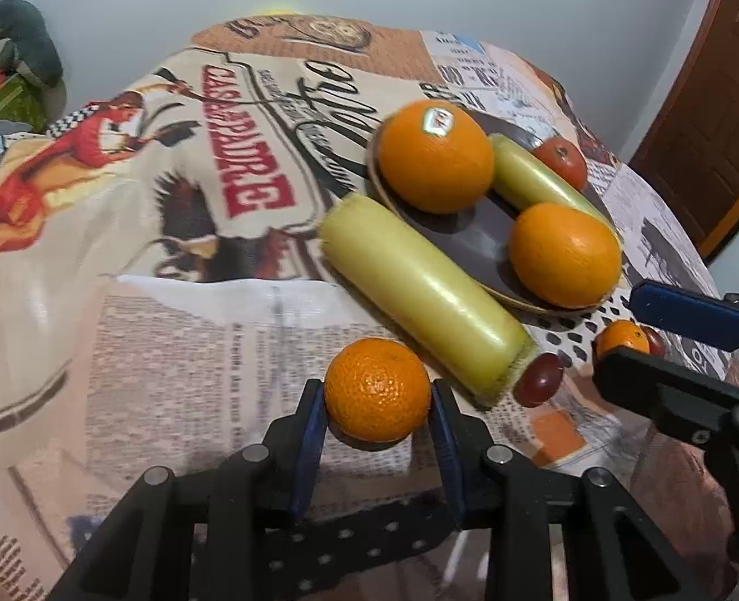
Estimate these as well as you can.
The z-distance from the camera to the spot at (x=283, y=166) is 0.185 m.
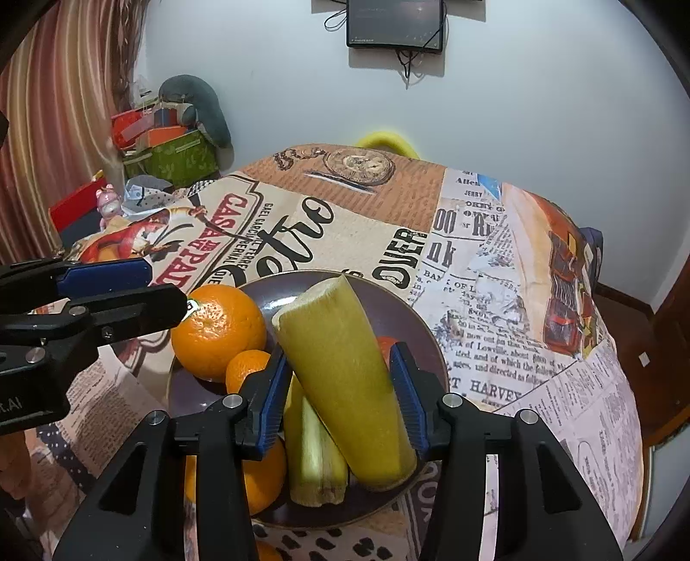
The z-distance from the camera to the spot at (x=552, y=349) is 0.186 m.
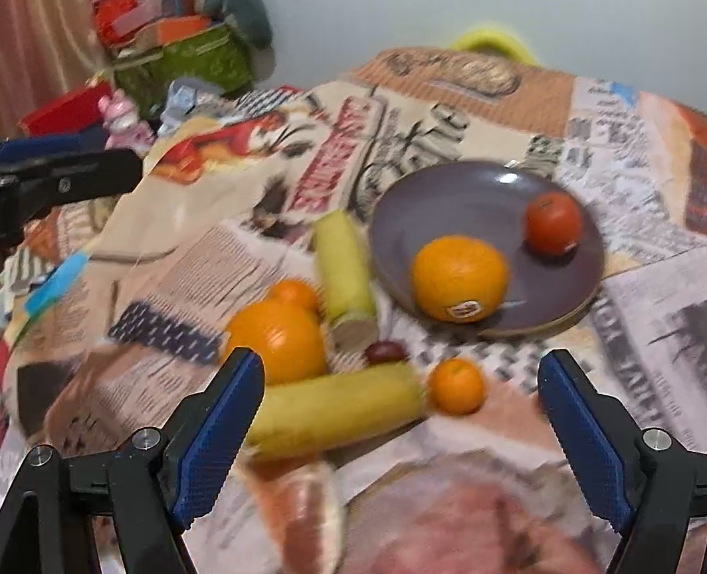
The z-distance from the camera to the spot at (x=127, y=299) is 0.332 m.
